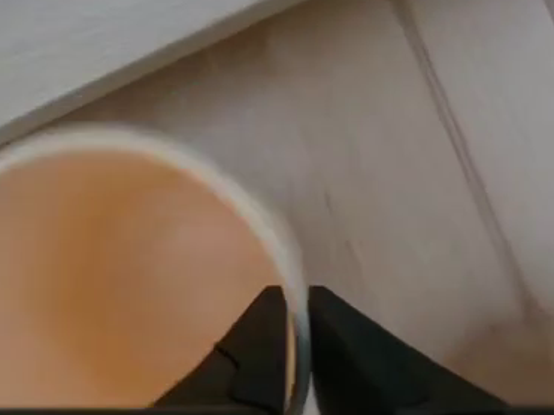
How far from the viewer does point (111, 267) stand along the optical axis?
0.146m

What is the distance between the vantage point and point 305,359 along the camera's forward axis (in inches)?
3.64

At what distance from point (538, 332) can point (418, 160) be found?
2.83 inches

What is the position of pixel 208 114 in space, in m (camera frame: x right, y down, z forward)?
(-0.026, -0.035, 0.181)

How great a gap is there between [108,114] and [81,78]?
4.4cm

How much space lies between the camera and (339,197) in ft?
0.577

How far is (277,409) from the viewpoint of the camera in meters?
0.061

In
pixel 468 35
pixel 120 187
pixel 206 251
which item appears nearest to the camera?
pixel 120 187

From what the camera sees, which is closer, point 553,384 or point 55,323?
point 55,323

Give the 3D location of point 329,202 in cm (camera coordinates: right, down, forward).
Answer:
(1.9, -0.2, 17.6)

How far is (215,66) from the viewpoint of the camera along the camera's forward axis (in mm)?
182

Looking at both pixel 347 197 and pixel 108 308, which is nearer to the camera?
pixel 108 308

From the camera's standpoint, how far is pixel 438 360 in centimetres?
17.1

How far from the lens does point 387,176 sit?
0.175 metres

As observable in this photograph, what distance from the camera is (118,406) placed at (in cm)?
13.3

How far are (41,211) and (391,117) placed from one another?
0.392 ft

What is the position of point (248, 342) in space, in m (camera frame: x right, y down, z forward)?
(-0.005, 0.021, 0.075)

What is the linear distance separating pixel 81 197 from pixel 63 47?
2.01 inches

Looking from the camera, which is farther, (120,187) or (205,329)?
(205,329)

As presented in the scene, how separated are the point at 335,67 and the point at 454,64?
1.63 inches

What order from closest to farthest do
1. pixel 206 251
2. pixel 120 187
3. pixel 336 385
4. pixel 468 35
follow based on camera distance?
1. pixel 336 385
2. pixel 120 187
3. pixel 206 251
4. pixel 468 35

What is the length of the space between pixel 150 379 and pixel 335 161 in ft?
0.318

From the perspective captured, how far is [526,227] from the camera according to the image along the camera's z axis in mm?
170
